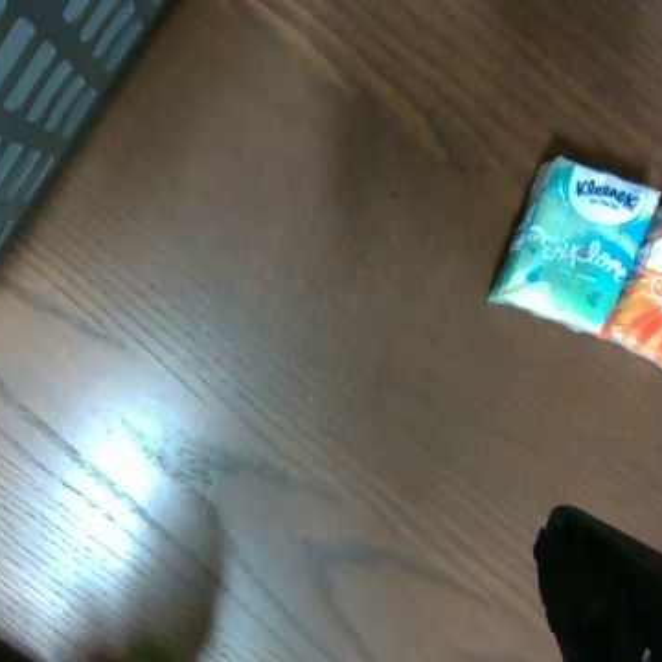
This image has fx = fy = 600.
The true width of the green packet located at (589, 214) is 2.2 inches.
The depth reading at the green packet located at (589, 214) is 11.1 inches.
